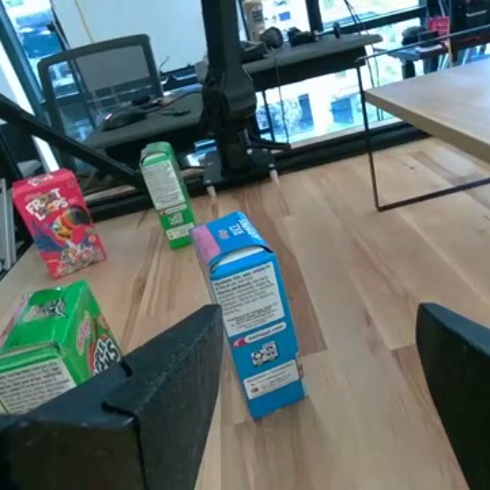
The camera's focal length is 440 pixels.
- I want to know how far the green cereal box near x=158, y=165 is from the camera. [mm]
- I'd say 530 millimeters.
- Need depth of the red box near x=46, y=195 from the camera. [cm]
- That's 54.5 centimeters.
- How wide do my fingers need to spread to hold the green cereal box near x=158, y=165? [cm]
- That'd be about 4.2 centimeters.
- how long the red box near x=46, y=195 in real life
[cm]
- Somewhere around 13.1 centimeters.
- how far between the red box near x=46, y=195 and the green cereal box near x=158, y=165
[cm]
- 14.9 centimeters
